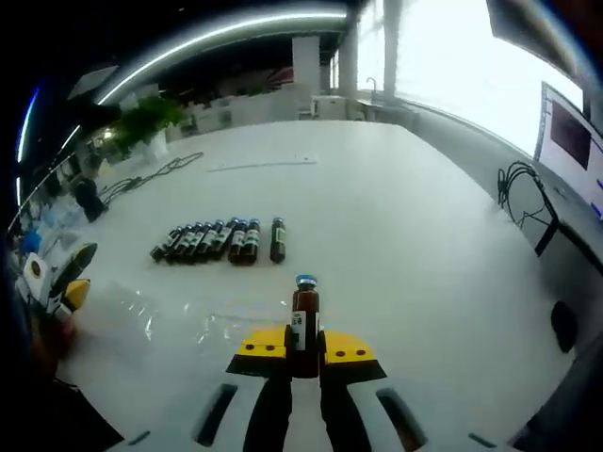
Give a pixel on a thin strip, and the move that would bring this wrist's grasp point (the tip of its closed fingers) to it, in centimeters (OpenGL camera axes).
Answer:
(259,163), offset (-14.1, 22.5, -33.7)

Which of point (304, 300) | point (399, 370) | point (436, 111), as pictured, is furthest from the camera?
point (436, 111)

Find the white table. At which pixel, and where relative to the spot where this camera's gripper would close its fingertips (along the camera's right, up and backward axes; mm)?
[396,226], offset (111, 63, -143)

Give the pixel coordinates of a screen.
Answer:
[570,137]

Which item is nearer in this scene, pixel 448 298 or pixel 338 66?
pixel 448 298

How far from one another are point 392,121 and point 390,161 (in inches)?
50.06

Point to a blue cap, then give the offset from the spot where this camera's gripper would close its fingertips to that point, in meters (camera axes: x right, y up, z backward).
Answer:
(305, 280), offset (-0.015, 0.026, 0.008)

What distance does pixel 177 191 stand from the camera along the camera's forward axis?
38.8 cm

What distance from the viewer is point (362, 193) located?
13.37 inches

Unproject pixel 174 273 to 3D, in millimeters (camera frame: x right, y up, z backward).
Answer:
(-180, -55, -212)

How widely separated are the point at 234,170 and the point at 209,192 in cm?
10.2

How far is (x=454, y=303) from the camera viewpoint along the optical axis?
0.558 feet

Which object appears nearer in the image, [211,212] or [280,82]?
[211,212]

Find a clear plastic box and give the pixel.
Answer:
[179,315]

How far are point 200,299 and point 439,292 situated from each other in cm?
26.8

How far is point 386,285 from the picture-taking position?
0.198 meters

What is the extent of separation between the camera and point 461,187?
0.371 m

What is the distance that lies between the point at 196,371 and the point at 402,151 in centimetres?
67.9

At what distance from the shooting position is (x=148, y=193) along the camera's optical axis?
15.86 inches

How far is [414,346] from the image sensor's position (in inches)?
5.67

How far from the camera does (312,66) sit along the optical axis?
345.1cm

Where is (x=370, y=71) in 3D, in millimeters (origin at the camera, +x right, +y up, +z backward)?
(880, 2399, -2160)
